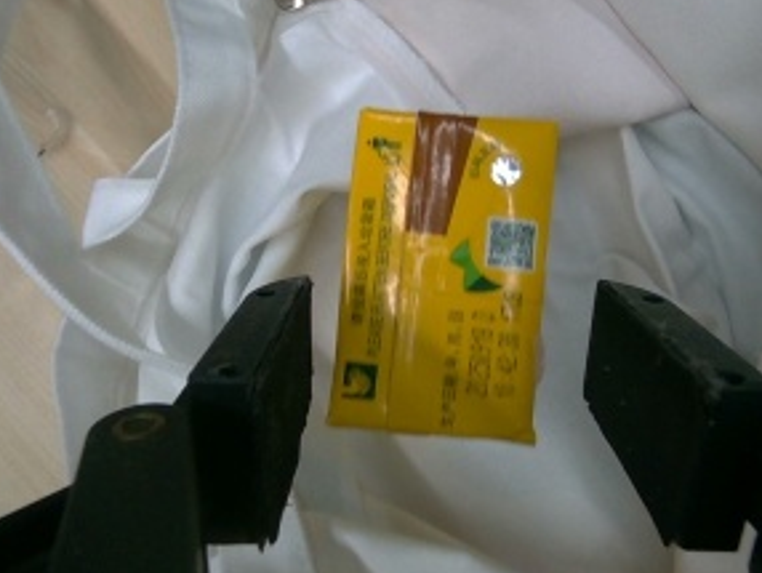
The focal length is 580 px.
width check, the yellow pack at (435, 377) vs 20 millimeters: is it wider Yes
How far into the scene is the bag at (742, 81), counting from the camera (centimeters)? Close to 17.2 centimeters.
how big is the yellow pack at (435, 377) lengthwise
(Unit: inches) Estimated 2.4 inches.
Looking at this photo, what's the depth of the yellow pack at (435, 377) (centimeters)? About 10.9 centimeters.
